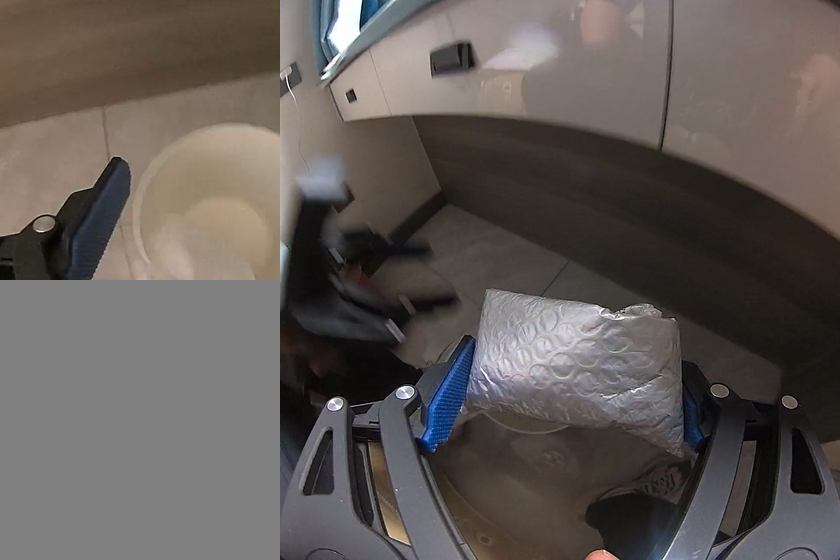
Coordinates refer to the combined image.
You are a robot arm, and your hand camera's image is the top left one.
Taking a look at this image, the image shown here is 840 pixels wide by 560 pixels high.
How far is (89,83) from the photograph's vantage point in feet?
2.127

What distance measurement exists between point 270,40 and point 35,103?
0.551m

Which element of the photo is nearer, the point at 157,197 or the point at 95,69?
the point at 157,197

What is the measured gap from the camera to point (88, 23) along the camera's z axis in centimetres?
49.5

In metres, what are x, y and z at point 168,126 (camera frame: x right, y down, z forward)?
(0.067, -0.031, 0.713)

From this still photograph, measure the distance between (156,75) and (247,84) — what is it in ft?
0.814

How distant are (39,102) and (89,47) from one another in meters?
0.216

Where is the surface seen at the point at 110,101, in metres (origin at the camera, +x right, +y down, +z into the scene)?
(-0.071, -0.088, 0.724)

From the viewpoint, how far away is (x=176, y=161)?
0.390m

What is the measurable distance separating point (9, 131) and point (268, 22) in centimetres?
69.2

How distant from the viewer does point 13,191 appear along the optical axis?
702mm

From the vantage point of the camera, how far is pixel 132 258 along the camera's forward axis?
1.960 feet

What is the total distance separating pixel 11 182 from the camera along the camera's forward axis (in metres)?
0.712

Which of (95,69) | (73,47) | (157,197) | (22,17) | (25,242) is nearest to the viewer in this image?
(25,242)

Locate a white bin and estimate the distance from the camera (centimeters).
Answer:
(226, 155), 41.7 centimeters

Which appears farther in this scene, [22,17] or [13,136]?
[13,136]

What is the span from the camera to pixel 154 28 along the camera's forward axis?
1.713 ft

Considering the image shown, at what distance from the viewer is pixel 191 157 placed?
15.96 inches
